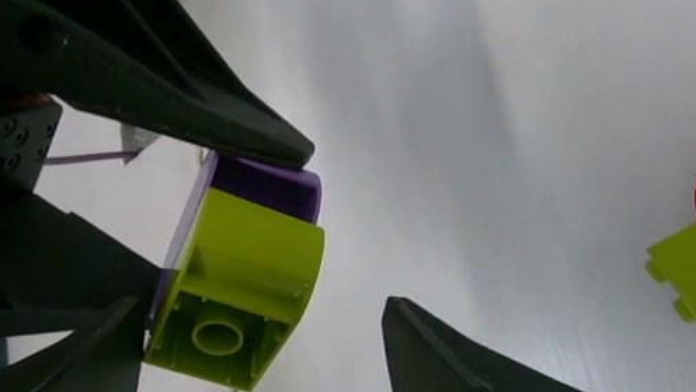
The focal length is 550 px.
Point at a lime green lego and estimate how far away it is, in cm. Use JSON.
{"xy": [688, 273], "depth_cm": 18.7}
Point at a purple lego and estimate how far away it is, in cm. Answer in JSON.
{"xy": [271, 184], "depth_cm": 15.9}
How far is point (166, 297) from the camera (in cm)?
13.8
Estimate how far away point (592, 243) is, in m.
0.237
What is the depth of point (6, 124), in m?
0.163
